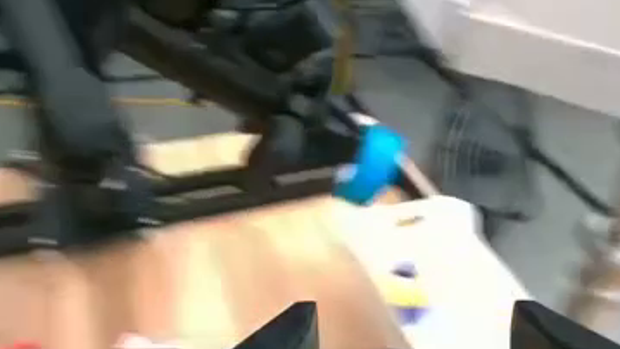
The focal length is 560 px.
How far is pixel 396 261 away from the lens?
549 mm

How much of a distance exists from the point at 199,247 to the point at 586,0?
0.557 meters

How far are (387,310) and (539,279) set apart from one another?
1512 millimetres

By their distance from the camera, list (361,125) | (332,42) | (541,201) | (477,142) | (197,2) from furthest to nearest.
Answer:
(541,201)
(477,142)
(361,125)
(332,42)
(197,2)

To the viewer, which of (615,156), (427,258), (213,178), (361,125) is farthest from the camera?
(615,156)

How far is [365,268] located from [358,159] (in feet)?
0.417

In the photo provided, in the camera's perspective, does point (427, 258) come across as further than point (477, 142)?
No

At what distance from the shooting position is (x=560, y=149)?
8.190ft

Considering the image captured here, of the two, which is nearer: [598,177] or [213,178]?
[213,178]

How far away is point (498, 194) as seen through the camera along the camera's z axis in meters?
1.855

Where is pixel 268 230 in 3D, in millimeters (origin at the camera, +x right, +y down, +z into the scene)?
(-48, 68, 673)

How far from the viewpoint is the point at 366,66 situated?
3153mm

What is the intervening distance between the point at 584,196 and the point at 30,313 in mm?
2152

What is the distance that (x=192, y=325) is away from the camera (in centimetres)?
55.1

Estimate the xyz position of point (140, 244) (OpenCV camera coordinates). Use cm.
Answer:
(-18.9, 8.0, 65.0)

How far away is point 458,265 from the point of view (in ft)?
1.783

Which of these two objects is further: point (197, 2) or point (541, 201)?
point (541, 201)

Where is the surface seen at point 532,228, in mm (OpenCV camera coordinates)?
(834, 201, 2006)

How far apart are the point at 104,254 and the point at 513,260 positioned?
156.1 centimetres

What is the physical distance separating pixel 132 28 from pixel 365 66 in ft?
9.329

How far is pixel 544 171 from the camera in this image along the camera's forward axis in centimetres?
233.4

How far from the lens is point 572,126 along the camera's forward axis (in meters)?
2.690

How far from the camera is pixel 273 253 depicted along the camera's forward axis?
2.093 feet
